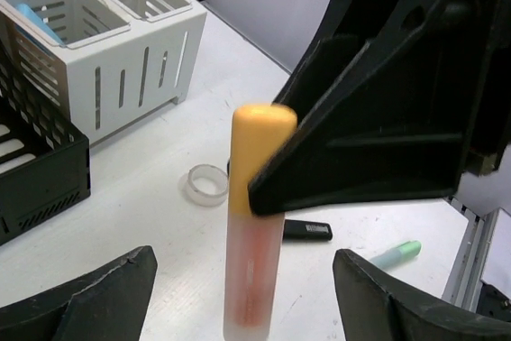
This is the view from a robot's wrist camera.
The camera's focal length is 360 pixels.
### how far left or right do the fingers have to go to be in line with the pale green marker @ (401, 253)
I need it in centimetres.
Right 20 centimetres.

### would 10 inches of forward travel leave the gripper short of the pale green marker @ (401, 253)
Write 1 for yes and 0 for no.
0

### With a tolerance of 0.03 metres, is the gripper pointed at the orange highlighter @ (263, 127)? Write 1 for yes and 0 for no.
0

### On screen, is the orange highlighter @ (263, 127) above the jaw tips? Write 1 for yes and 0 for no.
1.

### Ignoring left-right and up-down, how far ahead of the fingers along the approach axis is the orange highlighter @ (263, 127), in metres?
Approximately 0.02 metres.

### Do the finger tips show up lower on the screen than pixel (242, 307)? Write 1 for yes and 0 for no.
0.

